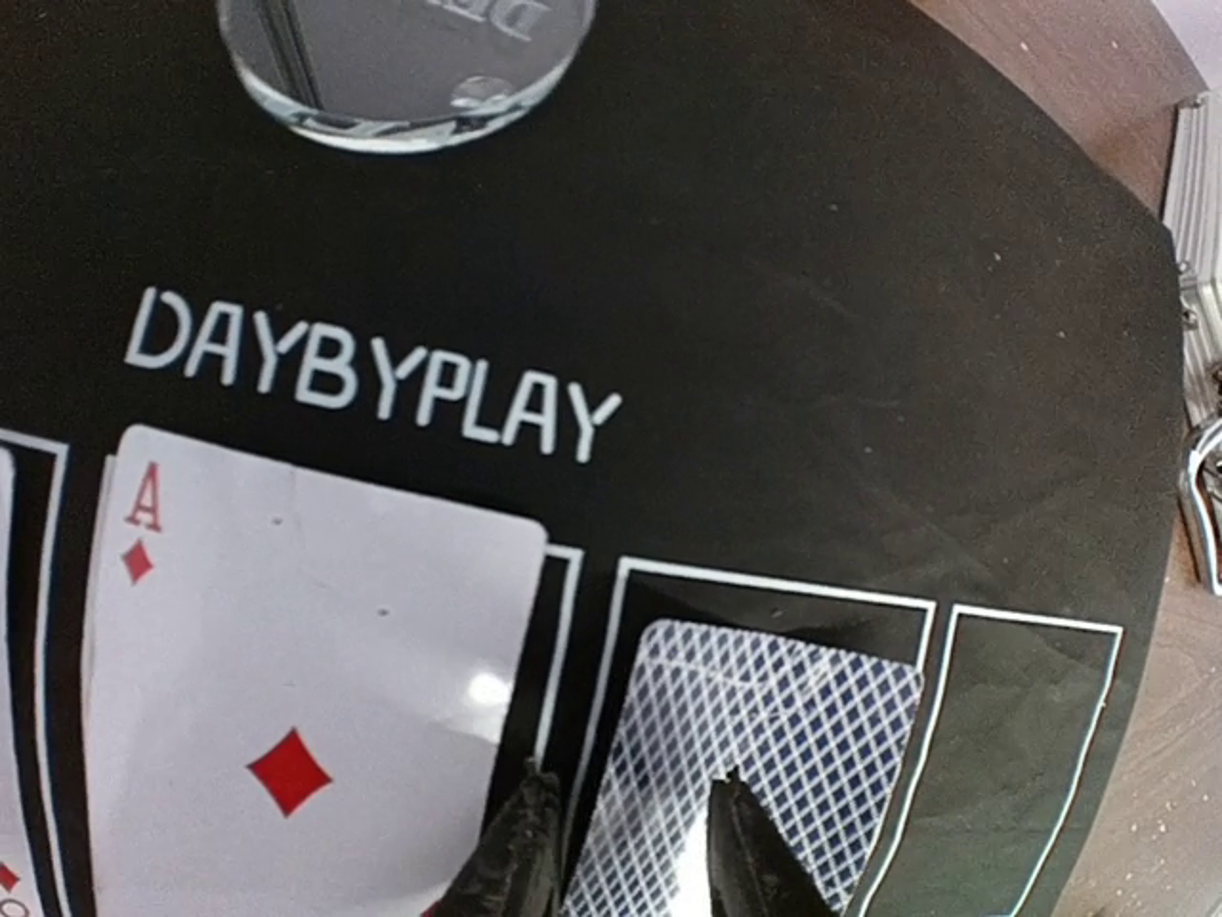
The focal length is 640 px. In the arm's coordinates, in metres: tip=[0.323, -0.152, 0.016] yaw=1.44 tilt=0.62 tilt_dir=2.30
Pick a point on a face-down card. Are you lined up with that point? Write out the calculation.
Face-down card: at (783, 763)
Where the gripper would land if it went straight down: (635, 806)
Offset right in the image ~ 0.019 m
Offset up in the image ~ 0.009 m
Image right, in the arm's axes = (cos(yaw), sin(yaw)) = (cos(1.44), sin(1.44)) = (0.130, 0.991)
Image up, in the arm's axes = (-sin(yaw), cos(yaw)) = (-0.991, 0.130)
Move = offset right * image right + offset up * image up = 0.019 * (0.130, 0.991) + 0.009 * (-0.991, 0.130) = (-0.006, 0.020) m
Goal = tip + move = (0.323, -0.152) + (-0.006, 0.020) = (0.317, -0.132) m
Distance to move = sqrt((-0.006)**2 + 0.020**2) = 0.021 m
Lined up (within 0.02 m)? 0.021 >= 0.02, so no
